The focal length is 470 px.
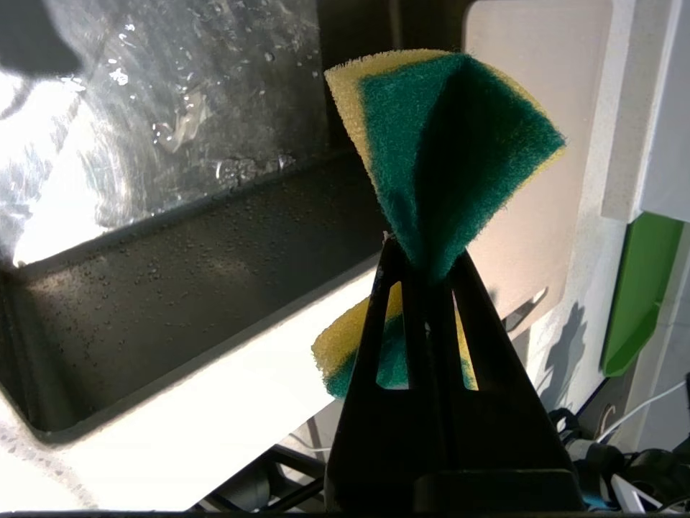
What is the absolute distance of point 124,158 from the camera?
0.414 meters

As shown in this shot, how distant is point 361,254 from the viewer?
1.261 ft

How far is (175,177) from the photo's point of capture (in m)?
0.443

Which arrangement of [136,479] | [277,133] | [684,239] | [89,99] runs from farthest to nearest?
1. [684,239]
2. [277,133]
3. [89,99]
4. [136,479]

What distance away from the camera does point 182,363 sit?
30.0 cm

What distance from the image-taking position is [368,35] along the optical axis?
0.524 metres

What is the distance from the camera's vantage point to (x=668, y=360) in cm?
102.0

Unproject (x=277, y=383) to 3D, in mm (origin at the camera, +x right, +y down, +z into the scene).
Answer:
(-47, 87, 335)

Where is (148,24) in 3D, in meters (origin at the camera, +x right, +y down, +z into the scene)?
(-0.158, -0.190, 0.395)

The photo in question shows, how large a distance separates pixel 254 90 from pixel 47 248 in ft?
0.750

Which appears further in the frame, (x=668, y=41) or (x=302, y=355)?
(x=668, y=41)

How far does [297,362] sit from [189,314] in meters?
0.083

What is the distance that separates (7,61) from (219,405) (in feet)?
0.931

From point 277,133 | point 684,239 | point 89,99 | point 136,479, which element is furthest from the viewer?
point 684,239

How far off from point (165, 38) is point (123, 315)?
0.761ft

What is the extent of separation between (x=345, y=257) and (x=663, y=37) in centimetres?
41.6

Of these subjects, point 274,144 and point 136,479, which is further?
point 274,144

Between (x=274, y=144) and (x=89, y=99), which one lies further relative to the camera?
(x=274, y=144)

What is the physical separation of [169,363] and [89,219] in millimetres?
180

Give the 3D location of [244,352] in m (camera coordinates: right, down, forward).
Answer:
(-0.064, 0.061, 0.310)

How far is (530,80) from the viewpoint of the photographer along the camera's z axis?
0.407 meters

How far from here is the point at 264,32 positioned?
0.454m

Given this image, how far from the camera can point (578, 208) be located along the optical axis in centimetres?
54.0
